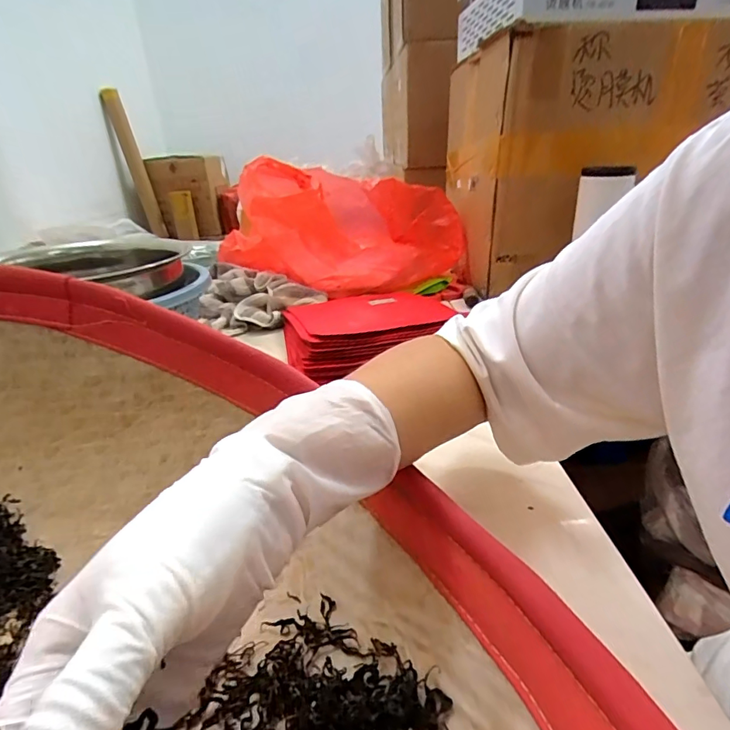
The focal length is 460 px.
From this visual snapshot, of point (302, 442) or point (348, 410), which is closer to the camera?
point (302, 442)

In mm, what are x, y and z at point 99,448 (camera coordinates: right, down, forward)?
(-211, 66, 369)

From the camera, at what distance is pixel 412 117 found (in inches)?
45.34

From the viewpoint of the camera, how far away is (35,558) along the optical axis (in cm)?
31.8

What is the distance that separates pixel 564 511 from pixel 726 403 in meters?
0.175

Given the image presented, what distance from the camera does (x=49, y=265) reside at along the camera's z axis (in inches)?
26.90

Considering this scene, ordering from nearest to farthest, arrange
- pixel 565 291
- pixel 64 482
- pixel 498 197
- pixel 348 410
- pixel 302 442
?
1. pixel 302 442
2. pixel 348 410
3. pixel 565 291
4. pixel 64 482
5. pixel 498 197

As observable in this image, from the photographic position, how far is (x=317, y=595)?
291 millimetres

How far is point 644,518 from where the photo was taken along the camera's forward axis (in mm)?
1060

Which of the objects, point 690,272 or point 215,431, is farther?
point 215,431

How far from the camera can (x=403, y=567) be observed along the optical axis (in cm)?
28.2

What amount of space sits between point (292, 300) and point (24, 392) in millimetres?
456

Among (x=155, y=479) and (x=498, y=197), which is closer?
(x=155, y=479)

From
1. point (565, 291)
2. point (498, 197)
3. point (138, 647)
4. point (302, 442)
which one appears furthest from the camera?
point (498, 197)

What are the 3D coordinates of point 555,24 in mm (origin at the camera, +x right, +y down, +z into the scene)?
(261, -464, 635)

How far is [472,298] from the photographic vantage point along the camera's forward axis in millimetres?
812

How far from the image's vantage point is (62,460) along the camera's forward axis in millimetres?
362

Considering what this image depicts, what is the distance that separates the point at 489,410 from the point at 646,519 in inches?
37.61

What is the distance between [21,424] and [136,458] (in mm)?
97

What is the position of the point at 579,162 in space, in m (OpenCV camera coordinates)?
(0.324, -0.306, 0.701)

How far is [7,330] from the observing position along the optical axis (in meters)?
0.371

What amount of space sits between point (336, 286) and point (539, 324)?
585 millimetres
